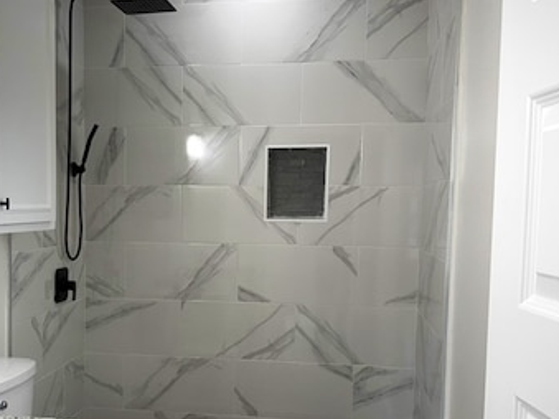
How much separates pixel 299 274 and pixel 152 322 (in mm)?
827

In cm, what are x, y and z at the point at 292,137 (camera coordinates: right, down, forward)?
(6, -36, 353)

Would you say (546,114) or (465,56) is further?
(465,56)

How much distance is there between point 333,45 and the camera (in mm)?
3522

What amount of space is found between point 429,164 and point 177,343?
1562 millimetres

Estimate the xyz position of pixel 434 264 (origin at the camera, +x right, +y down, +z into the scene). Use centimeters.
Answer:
(64, 24, 296)

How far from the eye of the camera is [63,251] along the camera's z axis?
129 inches

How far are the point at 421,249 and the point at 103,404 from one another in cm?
186

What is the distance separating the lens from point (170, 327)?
3593mm

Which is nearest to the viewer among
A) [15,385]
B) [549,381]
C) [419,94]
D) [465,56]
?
[549,381]

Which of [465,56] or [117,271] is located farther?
[117,271]

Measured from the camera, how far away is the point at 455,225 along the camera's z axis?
2.60m

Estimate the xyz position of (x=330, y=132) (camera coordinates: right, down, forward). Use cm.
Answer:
(25, -38, 352)

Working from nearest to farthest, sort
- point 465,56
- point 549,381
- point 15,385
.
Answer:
point 549,381, point 15,385, point 465,56

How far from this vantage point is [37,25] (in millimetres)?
2367

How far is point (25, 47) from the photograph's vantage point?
2271 millimetres

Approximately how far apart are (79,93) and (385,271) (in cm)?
181

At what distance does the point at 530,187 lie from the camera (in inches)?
34.1

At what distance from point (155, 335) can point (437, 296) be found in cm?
153

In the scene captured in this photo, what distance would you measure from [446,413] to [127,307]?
1762mm

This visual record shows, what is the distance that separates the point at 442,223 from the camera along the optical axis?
2793 mm

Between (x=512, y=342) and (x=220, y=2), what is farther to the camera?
(x=220, y=2)

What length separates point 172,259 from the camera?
141 inches
